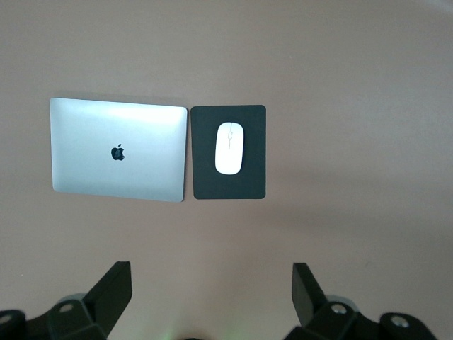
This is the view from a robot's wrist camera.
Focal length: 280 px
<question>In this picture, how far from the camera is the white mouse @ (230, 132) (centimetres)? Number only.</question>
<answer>59.0</answer>
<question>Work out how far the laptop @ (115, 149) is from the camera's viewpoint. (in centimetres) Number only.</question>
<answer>60.7</answer>
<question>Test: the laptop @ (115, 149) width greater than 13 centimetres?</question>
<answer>yes</answer>
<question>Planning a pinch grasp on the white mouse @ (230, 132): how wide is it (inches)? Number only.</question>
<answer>2.3</answer>
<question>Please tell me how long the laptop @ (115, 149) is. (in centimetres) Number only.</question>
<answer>30.6</answer>
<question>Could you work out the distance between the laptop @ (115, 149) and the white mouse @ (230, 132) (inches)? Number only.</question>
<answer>10.1</answer>
